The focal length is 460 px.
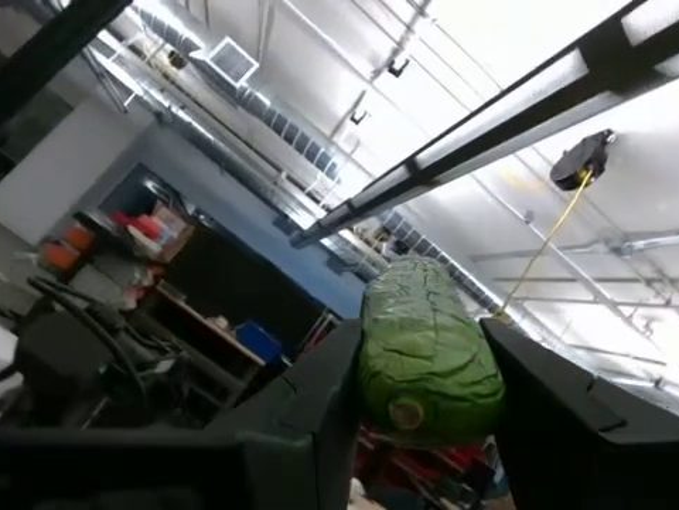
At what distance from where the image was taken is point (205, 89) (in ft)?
15.613

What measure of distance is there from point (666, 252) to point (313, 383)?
3483mm

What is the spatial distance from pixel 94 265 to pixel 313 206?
2.825 meters

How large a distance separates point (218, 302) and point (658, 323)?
12.807 ft

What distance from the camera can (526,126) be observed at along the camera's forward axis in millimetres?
1450

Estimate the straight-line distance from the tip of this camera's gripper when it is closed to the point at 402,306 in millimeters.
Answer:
14

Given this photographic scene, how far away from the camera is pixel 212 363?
13.987 ft

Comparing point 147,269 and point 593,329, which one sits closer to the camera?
point 147,269

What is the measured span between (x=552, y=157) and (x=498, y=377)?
10.102 feet

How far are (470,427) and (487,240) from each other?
167.11 inches

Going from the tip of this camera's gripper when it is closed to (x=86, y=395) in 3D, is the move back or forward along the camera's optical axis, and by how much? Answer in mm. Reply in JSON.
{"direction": "forward", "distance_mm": 272}

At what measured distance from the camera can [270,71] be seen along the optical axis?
4.155 metres

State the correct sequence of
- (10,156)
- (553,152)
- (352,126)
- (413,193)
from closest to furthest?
(413,193) < (553,152) < (352,126) < (10,156)

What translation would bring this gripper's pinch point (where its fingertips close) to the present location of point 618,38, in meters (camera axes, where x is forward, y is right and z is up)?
(0.928, 0.648, 0.535)

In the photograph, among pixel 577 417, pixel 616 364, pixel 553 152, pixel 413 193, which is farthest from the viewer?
pixel 616 364

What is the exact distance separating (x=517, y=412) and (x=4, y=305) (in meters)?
2.917

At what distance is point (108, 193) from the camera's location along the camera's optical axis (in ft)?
16.640

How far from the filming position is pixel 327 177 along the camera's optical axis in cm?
458.9

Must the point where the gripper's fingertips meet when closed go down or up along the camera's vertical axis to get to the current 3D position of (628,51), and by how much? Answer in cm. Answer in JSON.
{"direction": "up", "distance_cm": 49.9}

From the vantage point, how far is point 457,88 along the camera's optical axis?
2.817 metres

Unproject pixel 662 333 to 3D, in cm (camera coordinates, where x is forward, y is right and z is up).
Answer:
(350.4, 263.5, -64.0)

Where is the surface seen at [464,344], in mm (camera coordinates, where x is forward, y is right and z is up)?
(85, 24, -17)

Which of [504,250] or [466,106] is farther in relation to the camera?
[504,250]

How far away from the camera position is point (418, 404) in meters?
0.078

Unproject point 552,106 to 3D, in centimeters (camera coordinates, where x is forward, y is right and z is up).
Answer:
(131.7, 63.7, 44.2)

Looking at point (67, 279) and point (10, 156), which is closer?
point (67, 279)

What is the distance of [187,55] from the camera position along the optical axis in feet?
13.997
